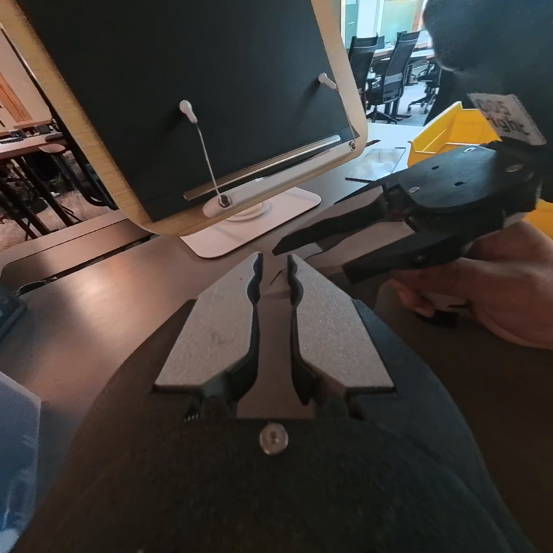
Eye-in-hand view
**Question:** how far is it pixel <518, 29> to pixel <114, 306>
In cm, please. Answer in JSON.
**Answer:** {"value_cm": 34.5}

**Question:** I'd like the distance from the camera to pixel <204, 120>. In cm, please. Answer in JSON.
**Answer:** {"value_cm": 21.8}

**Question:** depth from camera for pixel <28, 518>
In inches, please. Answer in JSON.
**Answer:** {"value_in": 5.3}

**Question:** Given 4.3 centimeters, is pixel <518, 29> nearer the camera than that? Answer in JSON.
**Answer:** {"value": false}

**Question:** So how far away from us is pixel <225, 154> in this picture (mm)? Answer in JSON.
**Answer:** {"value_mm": 228}

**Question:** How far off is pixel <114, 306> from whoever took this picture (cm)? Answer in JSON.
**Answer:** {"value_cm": 26.3}

